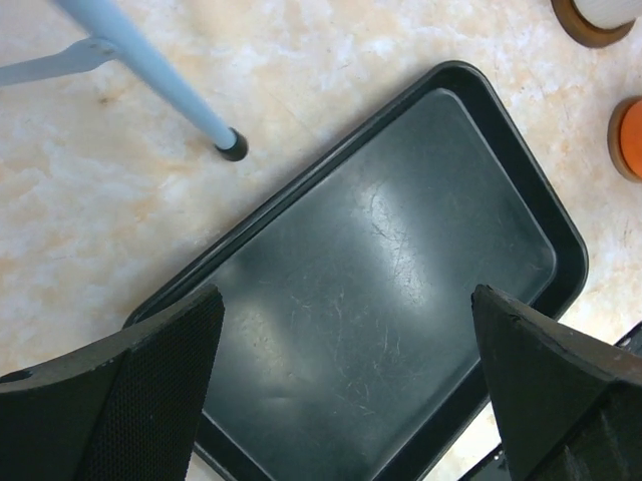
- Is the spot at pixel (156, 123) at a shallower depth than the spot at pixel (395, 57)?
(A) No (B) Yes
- B
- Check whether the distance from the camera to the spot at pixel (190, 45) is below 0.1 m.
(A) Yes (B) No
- B
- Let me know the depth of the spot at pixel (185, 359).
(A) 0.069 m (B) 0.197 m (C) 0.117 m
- C
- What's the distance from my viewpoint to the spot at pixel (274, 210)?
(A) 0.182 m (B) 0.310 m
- B
